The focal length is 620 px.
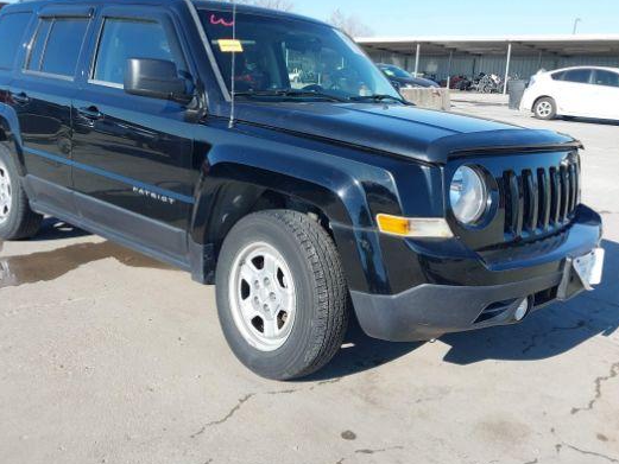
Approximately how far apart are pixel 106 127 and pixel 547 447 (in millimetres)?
3045

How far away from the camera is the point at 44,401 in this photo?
292cm

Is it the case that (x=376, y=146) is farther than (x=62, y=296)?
No

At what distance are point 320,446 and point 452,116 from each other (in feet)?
6.40

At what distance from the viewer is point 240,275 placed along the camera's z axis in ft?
10.8

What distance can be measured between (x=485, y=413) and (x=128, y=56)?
2930 millimetres

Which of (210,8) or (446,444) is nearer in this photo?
(446,444)

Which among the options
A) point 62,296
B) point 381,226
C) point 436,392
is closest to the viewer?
point 381,226

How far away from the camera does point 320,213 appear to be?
9.99 ft

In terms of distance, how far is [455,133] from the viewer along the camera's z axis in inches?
114

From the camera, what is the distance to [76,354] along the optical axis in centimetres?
340

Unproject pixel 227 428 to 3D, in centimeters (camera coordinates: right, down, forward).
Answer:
(-37, 89, 280)

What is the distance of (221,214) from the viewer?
3373 millimetres

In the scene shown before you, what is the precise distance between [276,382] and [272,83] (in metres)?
1.72

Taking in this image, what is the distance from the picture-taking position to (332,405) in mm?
3034

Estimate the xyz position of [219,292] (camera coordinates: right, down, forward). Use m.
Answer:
(-0.49, 0.33, 3.34)

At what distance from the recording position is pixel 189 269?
11.6ft

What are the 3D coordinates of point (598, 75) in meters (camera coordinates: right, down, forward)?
(8.57, -4.66, 18.41)

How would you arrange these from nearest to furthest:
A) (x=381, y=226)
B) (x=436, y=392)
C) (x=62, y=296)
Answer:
(x=381, y=226) < (x=436, y=392) < (x=62, y=296)

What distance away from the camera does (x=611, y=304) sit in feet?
14.9

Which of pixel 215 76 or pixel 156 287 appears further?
pixel 156 287

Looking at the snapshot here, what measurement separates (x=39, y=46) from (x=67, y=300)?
2001 millimetres

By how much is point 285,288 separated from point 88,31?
7.83 ft
